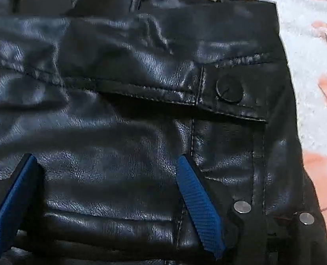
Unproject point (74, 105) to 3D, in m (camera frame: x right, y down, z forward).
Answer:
(-0.051, -0.015, 0.131)

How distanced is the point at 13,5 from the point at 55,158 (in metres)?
0.17

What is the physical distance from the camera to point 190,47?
0.16 m

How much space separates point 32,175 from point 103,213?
3.8cm

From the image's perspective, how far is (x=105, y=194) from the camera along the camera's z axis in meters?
0.11

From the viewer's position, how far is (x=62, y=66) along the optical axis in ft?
0.46

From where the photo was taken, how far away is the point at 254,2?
0.18 metres

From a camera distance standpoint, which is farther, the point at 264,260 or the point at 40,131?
the point at 40,131

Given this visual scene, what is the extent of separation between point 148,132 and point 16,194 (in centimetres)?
7.6

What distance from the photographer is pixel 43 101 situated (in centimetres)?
12.9

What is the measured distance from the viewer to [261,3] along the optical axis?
0.18m

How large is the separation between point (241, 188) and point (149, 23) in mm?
128

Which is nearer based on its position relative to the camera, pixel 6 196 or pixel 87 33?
pixel 6 196

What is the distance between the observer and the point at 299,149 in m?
0.14

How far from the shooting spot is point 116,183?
0.386 feet

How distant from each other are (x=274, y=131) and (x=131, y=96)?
93 millimetres

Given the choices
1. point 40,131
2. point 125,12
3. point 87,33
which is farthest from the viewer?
point 125,12

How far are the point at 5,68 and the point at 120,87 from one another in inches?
3.21

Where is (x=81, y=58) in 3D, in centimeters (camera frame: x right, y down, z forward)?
(-5.1, -4.6, 14.0)

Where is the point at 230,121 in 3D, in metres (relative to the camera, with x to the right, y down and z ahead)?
(0.040, -0.005, 0.141)

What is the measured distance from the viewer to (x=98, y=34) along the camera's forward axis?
0.482 feet

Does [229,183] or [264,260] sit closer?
[264,260]

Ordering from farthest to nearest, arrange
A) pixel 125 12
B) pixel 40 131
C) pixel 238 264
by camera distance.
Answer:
pixel 125 12, pixel 40 131, pixel 238 264
